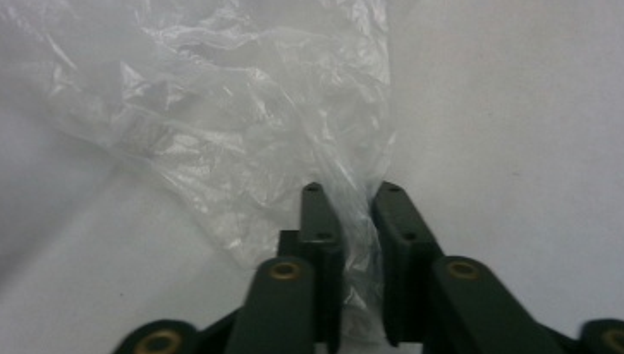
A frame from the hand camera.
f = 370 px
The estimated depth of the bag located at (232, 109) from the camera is 4.1 in.
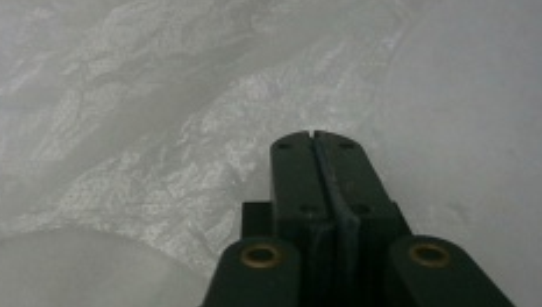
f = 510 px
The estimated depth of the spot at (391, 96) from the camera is 4.8 in.
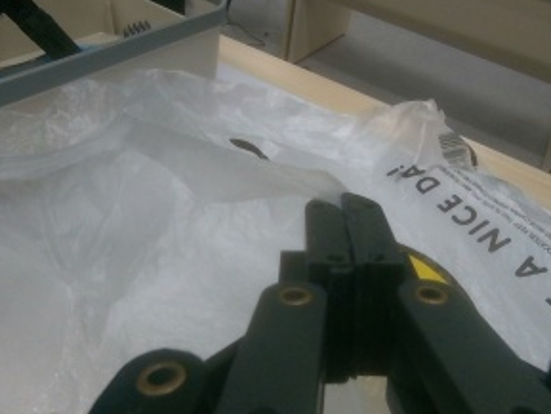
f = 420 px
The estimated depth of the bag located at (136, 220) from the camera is 11.9 in.
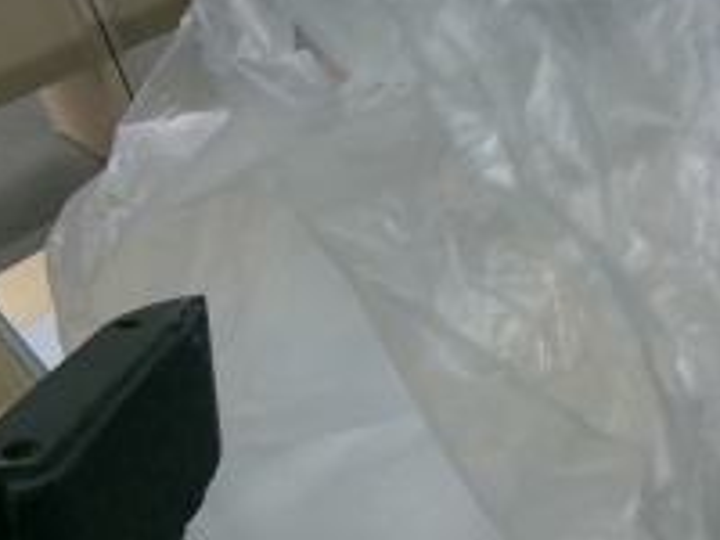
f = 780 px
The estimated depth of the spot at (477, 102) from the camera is 4.2 in.
